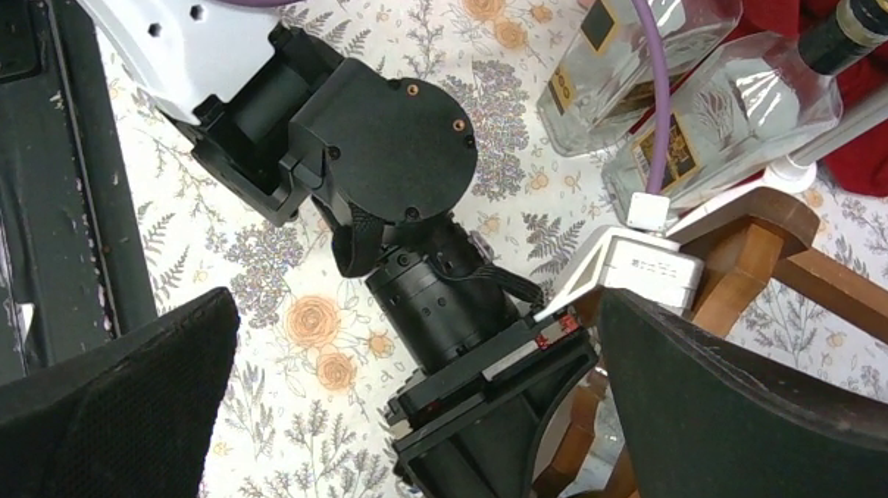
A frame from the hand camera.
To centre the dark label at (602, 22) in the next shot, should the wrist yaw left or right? Right
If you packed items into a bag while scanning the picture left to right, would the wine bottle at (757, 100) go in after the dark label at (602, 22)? Yes
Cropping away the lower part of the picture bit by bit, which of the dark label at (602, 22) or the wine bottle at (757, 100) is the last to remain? The dark label
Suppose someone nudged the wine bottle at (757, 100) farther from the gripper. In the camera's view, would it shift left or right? Right
